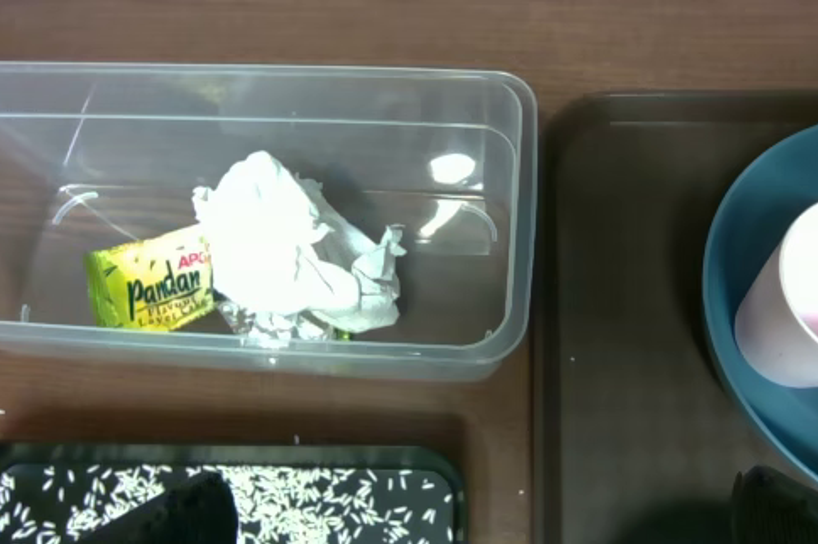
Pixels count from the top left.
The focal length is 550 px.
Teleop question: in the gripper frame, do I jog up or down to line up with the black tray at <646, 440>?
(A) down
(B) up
(A) down
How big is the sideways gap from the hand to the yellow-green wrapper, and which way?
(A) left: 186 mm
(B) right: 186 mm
(A) left: 186 mm
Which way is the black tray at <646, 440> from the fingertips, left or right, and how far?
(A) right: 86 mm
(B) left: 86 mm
(A) right: 86 mm
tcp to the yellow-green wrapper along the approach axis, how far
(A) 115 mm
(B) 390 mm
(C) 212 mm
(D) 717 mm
(C) 212 mm
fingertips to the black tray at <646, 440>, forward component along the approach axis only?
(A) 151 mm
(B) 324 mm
(A) 151 mm
